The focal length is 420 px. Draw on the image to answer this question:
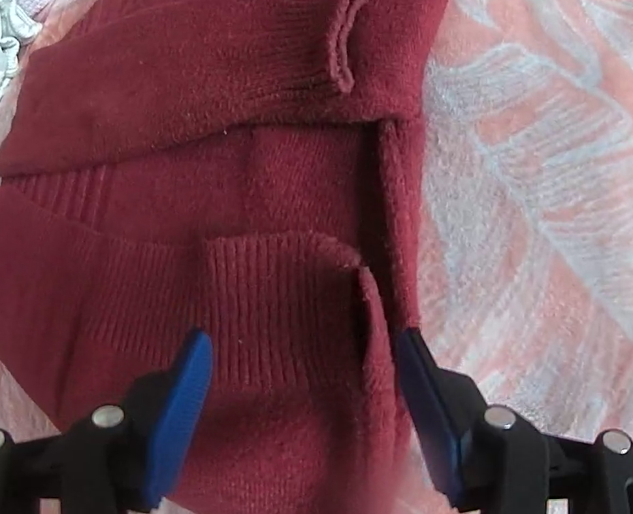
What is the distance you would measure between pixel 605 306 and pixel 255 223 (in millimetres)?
171

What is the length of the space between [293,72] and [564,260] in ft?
0.510

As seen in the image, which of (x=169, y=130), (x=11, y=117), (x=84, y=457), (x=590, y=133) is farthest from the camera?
(x=11, y=117)

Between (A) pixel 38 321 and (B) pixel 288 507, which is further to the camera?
(A) pixel 38 321

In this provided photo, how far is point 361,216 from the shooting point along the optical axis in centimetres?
18.7

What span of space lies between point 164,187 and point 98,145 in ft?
0.247

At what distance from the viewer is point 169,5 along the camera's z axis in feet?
0.870

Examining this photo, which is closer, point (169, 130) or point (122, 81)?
point (169, 130)

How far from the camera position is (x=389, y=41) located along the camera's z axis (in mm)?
179

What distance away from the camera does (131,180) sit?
27.2 centimetres

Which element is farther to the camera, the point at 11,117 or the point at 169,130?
the point at 11,117

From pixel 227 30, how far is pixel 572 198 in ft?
0.715

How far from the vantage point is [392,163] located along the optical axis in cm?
17.5

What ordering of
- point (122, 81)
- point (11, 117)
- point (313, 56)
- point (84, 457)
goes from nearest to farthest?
point (84, 457)
point (313, 56)
point (122, 81)
point (11, 117)

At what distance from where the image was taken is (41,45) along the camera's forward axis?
1.489ft

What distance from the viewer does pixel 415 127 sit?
18.0cm

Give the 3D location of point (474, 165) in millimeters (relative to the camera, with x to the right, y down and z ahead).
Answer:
(73, -41, 178)

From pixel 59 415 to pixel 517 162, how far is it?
32.8 cm

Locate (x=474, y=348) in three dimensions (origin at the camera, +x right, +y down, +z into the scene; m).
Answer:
(0.067, 0.039, 0.165)

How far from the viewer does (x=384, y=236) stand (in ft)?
0.584

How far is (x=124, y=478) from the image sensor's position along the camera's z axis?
0.216ft

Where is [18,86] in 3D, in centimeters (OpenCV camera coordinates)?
(-45.0, -25.3, 47.1)

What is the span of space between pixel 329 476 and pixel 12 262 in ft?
1.112
